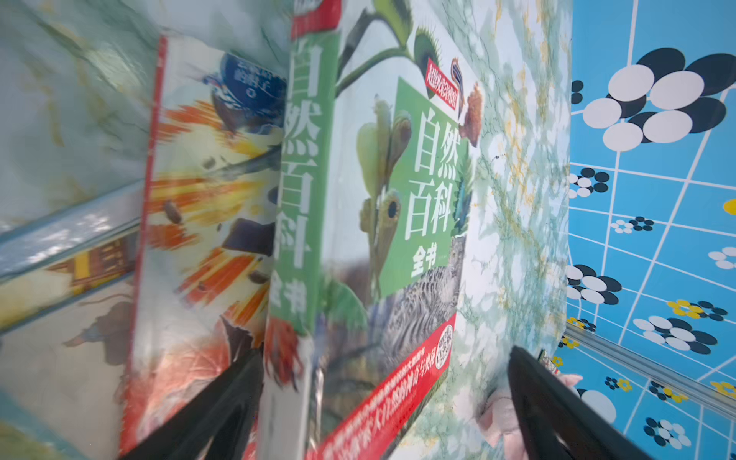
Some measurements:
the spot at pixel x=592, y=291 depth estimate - 28.8 inches
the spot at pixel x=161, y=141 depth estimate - 3.9 inches
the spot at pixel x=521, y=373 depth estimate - 3.4 inches
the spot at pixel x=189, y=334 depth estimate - 4.7 inches
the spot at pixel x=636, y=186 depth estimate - 19.8 inches
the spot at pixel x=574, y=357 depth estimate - 33.4 inches
